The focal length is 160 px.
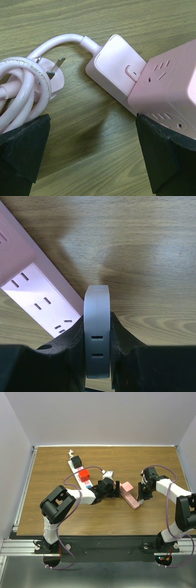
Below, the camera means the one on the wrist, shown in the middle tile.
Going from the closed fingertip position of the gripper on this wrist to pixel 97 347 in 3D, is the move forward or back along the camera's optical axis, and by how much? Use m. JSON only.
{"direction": "back", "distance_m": 0.045}

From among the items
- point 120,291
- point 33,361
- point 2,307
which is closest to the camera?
point 33,361

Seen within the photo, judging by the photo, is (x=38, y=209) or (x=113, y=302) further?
(x=113, y=302)

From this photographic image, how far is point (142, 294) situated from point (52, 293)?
3.29 inches

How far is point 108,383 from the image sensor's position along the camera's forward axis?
27.2 centimetres

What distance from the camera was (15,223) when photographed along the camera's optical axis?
0.437 ft

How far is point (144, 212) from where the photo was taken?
11.4 cm

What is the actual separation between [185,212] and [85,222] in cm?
7.3

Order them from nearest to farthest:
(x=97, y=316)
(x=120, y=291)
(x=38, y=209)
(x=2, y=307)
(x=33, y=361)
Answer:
(x=33, y=361) → (x=97, y=316) → (x=38, y=209) → (x=120, y=291) → (x=2, y=307)

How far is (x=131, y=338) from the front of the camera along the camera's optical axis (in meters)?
0.09

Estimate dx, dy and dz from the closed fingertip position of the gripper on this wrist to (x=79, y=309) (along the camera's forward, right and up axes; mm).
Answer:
(6, -19, 5)

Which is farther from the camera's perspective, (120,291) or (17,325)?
(17,325)

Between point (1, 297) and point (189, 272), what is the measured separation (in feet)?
0.69

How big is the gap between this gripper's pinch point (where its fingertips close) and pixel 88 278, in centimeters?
3.8

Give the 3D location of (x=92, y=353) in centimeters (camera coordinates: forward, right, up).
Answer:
(10.5, -0.3, -3.9)

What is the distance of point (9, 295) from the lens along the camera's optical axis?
0.15 metres

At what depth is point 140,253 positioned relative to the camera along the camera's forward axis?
131 mm

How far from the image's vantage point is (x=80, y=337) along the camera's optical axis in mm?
95

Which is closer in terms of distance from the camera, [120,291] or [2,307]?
[120,291]

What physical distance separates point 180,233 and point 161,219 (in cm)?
1.8

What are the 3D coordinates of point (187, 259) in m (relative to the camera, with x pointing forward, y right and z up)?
(0.125, 0.071, 0.027)

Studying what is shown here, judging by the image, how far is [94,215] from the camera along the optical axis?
123 mm

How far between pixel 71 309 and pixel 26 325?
0.384 feet

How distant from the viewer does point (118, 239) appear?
0.423 feet

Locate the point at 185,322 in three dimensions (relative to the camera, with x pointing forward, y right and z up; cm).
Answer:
(16.0, 9.0, -2.9)

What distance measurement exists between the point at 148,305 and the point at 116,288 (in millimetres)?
37

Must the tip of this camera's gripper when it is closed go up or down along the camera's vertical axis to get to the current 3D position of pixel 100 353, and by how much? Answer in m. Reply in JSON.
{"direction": "down", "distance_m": 0.019}
